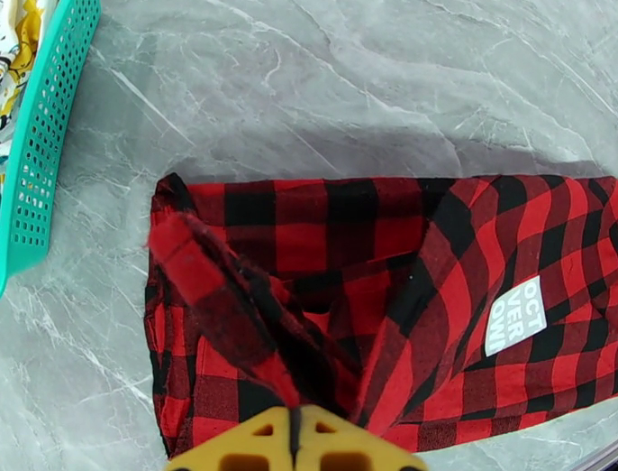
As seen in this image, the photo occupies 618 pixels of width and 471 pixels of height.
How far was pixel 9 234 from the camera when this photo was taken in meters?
0.190

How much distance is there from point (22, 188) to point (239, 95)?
0.200 m

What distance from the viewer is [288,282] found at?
29.2cm

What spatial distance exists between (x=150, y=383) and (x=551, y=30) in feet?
1.966

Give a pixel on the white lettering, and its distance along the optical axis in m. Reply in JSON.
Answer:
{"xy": [515, 315], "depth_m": 0.290}

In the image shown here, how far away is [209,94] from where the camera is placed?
1.020ft

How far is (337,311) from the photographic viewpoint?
0.951ft

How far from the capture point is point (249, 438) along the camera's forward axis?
72 millimetres

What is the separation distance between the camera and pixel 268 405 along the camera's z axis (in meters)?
0.285

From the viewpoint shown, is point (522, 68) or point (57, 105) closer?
point (57, 105)

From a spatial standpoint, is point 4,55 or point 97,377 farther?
point 97,377

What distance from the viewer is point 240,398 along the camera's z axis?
28.4cm

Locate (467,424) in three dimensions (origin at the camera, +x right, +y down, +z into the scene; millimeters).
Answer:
(144, 170, 287)

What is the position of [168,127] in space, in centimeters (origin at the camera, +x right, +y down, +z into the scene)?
(-12.3, -9.4, 30.6)

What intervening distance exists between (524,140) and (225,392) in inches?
14.40

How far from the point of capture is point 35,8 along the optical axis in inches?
8.04

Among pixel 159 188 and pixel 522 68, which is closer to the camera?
pixel 159 188

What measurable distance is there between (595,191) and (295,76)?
0.333 metres
